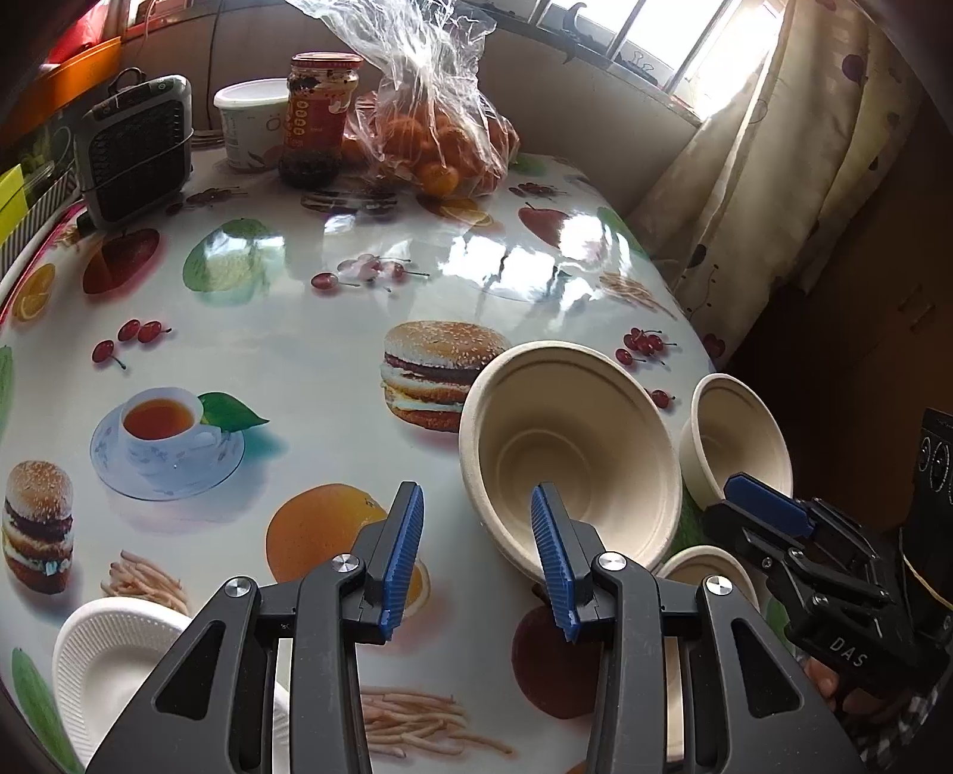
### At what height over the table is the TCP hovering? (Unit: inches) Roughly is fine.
The drop is 2 inches.

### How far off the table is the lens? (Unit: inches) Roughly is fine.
It's 7 inches up.

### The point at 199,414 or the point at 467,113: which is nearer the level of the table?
The point at 199,414 is lower.

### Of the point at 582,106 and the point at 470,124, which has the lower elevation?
It's the point at 470,124.

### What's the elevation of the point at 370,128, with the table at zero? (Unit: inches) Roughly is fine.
It's 2 inches up.

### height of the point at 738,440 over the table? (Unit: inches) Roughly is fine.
Its height is 1 inch.

